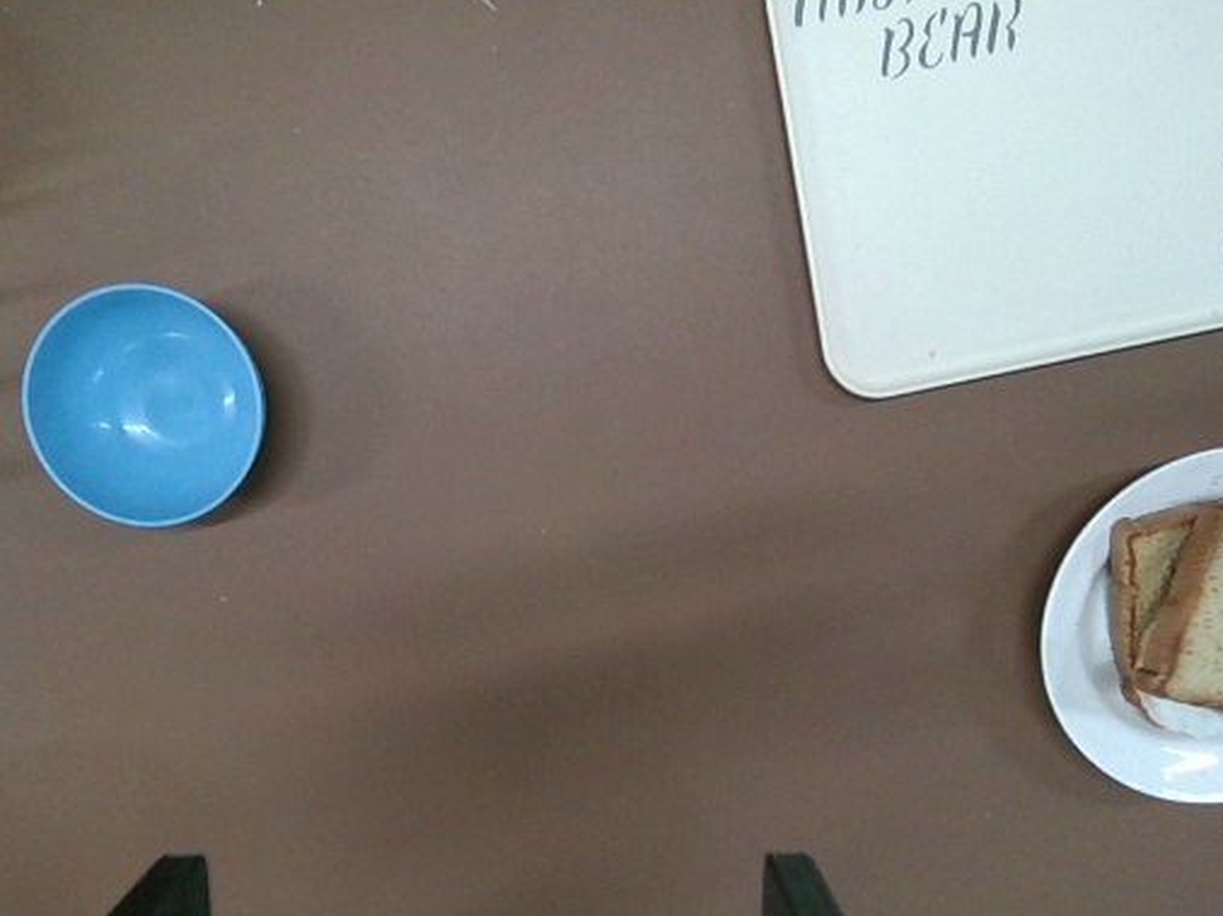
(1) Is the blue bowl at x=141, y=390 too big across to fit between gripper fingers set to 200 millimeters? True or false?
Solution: false
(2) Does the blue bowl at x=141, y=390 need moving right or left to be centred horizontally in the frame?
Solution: right
